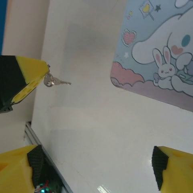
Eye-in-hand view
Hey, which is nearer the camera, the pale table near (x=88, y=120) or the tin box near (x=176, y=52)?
the tin box
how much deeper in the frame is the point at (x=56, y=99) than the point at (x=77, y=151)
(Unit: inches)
4.3 in
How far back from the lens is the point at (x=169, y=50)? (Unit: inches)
4.7 in
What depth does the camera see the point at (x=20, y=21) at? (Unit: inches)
24.2 in
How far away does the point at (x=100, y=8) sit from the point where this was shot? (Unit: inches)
12.8 in
